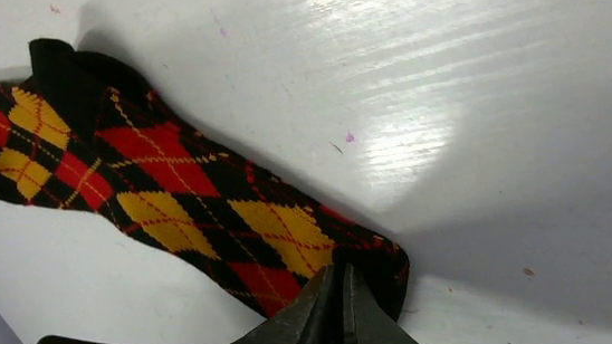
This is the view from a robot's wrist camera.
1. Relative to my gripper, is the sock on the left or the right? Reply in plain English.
Compared with the jaws, the sock is off to the left.
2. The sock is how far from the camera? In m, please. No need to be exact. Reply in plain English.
The camera is separated from the sock by 0.18 m.
